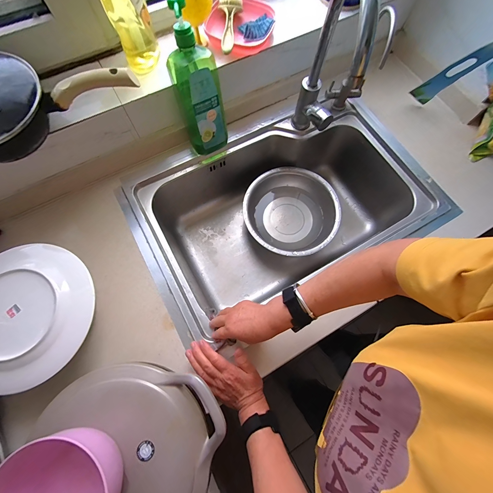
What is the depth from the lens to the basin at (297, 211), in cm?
73.7
